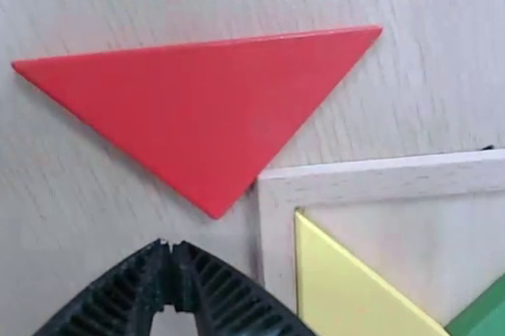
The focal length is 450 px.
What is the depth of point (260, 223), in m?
0.14
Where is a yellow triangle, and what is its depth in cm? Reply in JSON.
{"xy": [358, 310], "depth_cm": 14.2}
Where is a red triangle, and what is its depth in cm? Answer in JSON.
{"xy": [203, 112], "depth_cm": 12.3}
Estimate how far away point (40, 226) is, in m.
0.14
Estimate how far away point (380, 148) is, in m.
0.13
